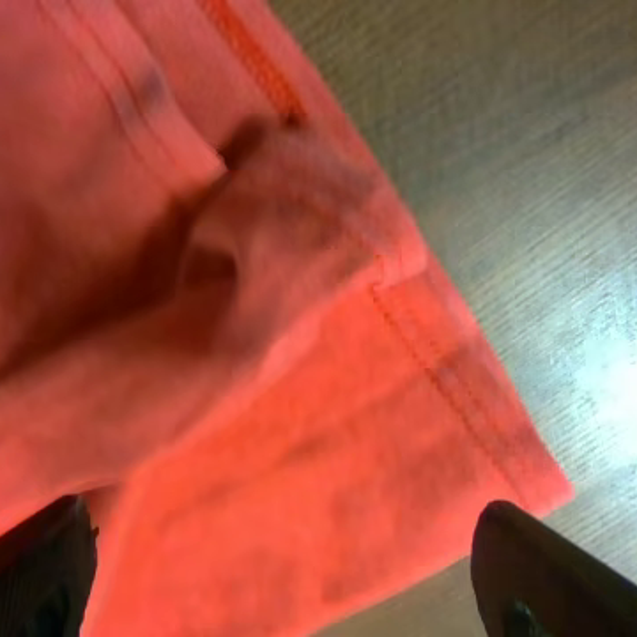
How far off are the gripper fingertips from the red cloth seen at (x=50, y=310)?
About 9.2 cm.

